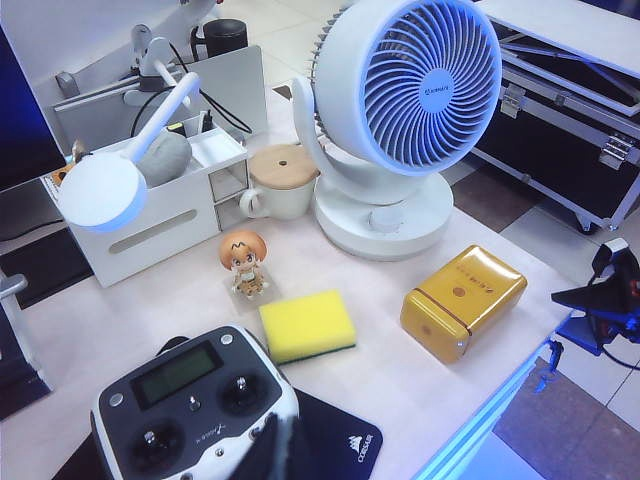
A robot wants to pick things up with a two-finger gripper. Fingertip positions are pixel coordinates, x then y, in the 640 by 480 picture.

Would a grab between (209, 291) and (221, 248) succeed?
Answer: No

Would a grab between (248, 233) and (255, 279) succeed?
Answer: Yes

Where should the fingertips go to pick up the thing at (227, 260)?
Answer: [[219, 238], [271, 268]]

